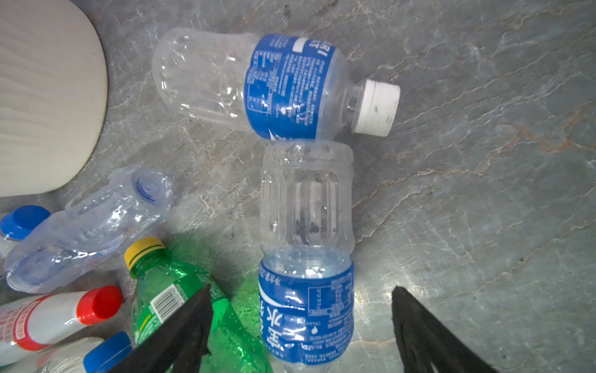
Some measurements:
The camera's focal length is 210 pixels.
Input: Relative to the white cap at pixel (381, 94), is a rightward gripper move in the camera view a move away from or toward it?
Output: toward
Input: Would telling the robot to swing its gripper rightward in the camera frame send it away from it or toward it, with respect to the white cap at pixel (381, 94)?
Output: toward it
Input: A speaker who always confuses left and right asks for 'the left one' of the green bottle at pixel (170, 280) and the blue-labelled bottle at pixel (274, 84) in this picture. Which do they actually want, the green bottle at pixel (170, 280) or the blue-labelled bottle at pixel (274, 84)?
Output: the blue-labelled bottle
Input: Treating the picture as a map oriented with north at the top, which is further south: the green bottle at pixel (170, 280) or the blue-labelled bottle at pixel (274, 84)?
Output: the green bottle
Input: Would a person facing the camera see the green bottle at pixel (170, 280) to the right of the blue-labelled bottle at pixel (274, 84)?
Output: yes
